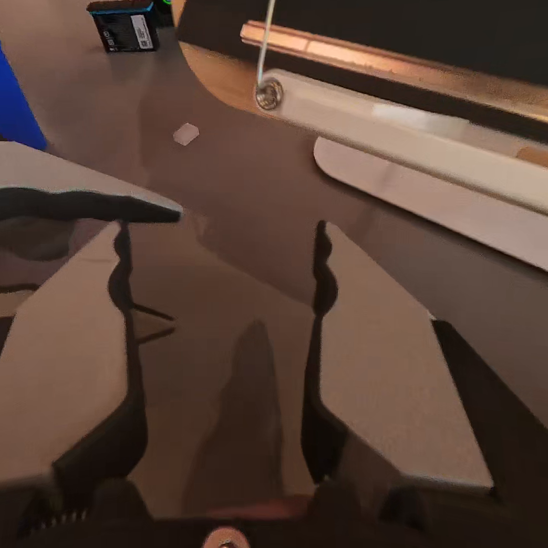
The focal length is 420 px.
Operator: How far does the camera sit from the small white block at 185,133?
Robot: It's about 288mm away.
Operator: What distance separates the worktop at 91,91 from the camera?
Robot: 333mm from the camera.
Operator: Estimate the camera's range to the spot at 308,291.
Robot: Looks like 220mm.
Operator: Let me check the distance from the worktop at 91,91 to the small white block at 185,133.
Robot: They're about 114mm apart.
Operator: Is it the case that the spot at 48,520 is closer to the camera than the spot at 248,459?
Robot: Yes
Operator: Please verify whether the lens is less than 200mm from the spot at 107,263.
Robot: Yes
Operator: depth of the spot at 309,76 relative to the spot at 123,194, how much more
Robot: By about 27mm.
